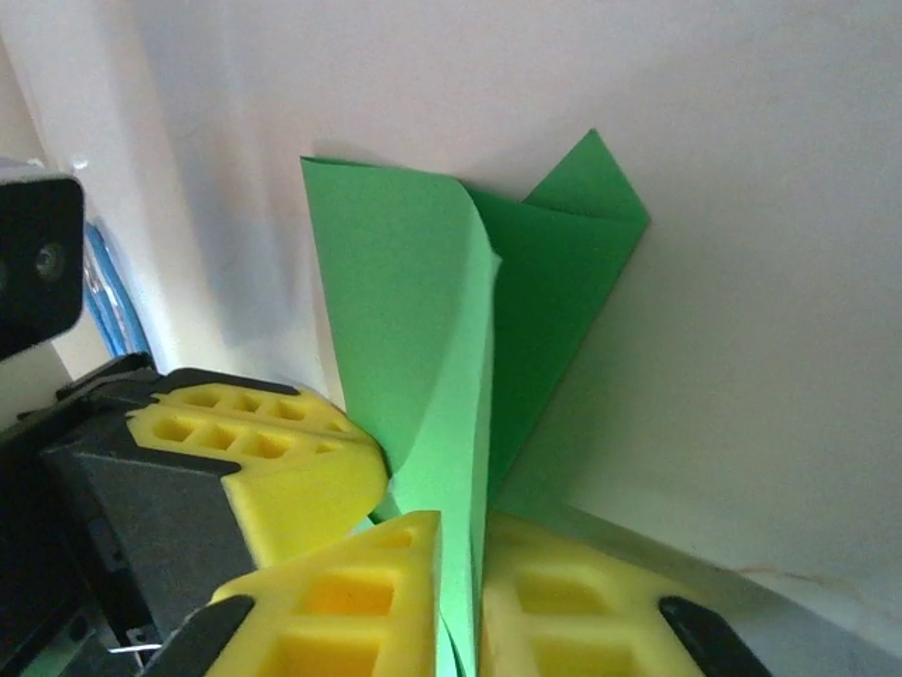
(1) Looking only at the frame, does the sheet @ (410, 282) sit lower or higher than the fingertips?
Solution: Higher.
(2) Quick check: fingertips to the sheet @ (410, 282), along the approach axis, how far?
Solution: 3.3 cm.
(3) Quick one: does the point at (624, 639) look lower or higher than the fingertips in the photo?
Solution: Lower.
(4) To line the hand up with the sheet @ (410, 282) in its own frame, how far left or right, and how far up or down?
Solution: 0.9 cm left, 3.3 cm up.
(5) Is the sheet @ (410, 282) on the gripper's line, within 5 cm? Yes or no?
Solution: Yes.
